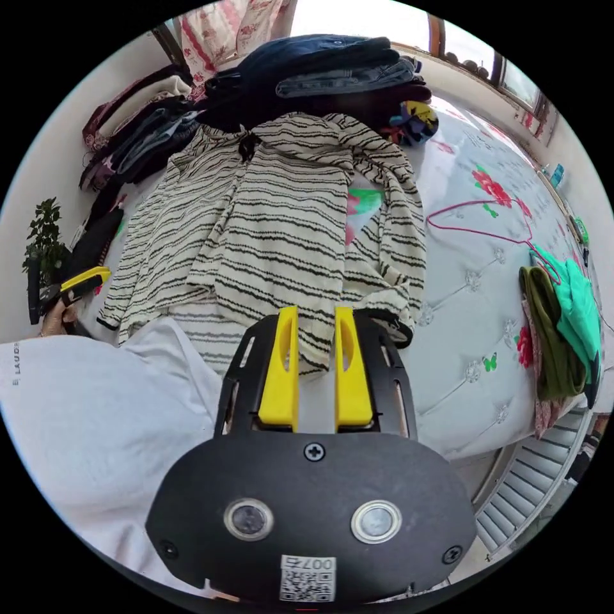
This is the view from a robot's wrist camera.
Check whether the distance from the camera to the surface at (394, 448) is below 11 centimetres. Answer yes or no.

yes

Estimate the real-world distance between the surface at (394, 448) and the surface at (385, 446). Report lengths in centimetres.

About 0.3 centimetres.

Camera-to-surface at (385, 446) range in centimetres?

Its depth is about 4.3 centimetres.

